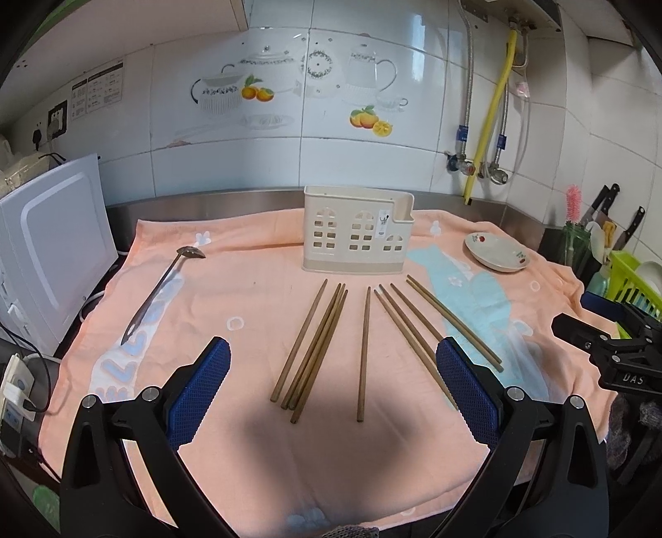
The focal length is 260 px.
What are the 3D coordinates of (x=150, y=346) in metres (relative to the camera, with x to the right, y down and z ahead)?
(-0.245, 0.106, 0.266)

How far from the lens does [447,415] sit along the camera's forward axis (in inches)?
9.08

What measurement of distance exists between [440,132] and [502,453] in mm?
652

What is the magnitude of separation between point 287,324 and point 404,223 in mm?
256

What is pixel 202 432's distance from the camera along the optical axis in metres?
0.191

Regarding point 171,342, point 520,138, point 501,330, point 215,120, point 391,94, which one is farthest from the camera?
point 520,138

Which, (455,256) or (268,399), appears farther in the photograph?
(455,256)

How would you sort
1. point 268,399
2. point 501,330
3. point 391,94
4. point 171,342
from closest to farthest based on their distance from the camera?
point 268,399, point 171,342, point 501,330, point 391,94

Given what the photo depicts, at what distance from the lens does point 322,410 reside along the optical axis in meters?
0.237

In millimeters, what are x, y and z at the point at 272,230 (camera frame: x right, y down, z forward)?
(-126, -75, 509)

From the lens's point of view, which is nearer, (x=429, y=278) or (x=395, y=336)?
(x=395, y=336)

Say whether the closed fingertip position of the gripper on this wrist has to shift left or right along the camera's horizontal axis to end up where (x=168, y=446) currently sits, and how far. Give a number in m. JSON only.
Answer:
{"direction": "left", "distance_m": 0.042}

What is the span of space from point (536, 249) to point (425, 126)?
46.7cm

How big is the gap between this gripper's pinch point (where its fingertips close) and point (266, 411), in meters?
0.165

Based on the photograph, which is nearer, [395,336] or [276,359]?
[276,359]

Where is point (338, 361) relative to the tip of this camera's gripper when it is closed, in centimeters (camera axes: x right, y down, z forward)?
(0.6, 8.0, 16.6)

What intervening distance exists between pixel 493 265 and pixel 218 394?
0.581 meters

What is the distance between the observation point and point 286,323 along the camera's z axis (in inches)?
13.51

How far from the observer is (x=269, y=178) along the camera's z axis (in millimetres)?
505

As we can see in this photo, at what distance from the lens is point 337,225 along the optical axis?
417mm

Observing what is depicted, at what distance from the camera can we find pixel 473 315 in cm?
38.0

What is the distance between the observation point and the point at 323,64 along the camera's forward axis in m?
0.393

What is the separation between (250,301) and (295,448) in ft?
0.766

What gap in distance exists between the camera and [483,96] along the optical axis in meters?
0.476

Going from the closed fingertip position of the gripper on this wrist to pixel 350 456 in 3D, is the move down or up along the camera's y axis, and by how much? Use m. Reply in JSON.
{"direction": "down", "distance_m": 0.145}

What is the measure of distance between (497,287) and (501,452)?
1.702ft

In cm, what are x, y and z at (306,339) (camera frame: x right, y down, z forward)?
(-3.5, 9.5, 32.3)
